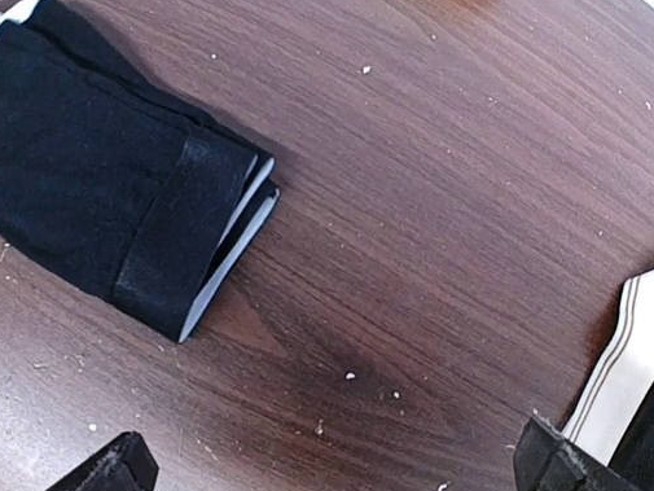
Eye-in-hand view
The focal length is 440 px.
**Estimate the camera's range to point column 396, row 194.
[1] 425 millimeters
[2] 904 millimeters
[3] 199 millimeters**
3

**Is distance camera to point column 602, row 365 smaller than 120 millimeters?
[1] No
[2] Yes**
1

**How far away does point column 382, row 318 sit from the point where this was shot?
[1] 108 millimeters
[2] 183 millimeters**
2

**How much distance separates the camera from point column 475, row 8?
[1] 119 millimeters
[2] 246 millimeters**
2

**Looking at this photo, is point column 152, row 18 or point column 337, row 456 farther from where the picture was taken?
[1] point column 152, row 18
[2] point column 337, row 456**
1

